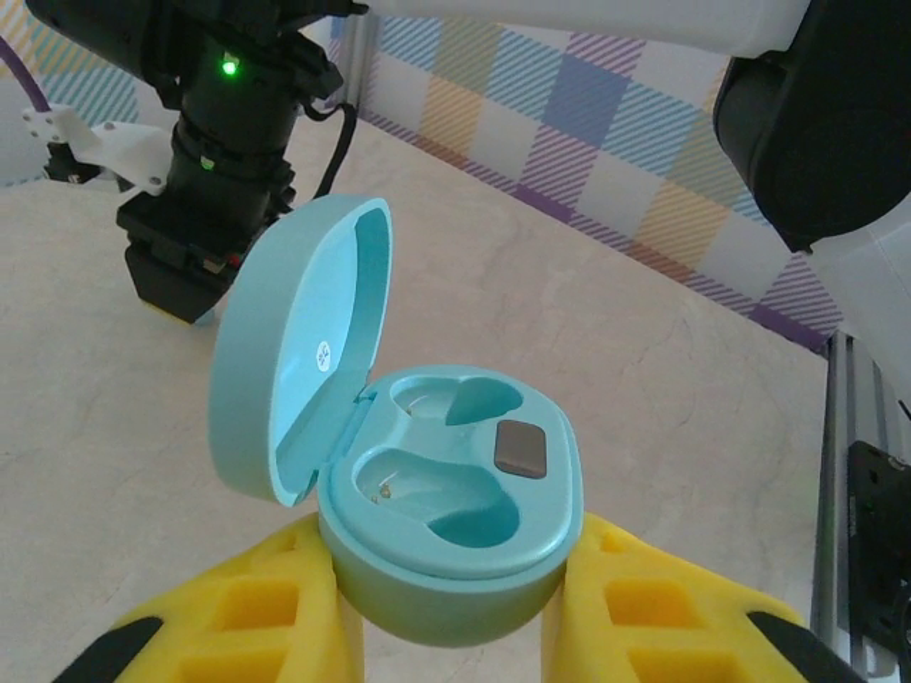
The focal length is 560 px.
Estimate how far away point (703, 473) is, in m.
0.432
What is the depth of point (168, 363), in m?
0.385
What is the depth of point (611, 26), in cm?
22.9
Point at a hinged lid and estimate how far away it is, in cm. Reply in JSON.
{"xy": [292, 377], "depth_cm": 9.2}
